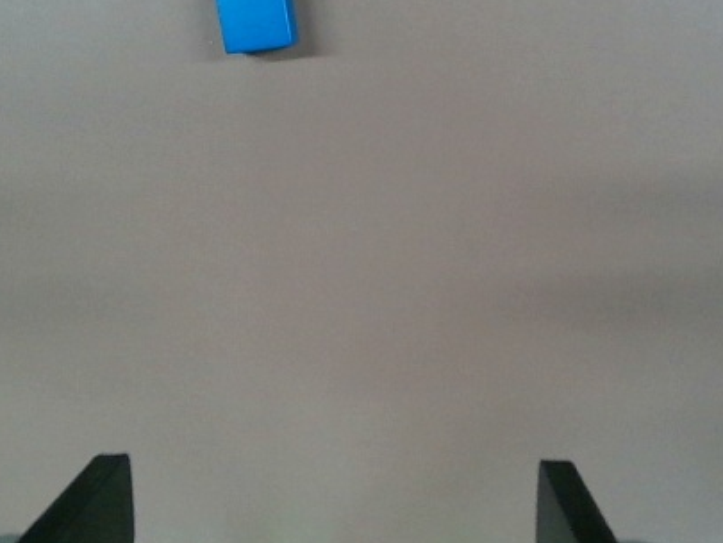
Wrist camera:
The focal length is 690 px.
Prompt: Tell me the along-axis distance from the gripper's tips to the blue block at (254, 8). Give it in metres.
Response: About 0.351 m.

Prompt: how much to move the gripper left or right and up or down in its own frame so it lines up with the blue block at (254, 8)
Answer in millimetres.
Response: 81 mm to the left; 175 mm up.

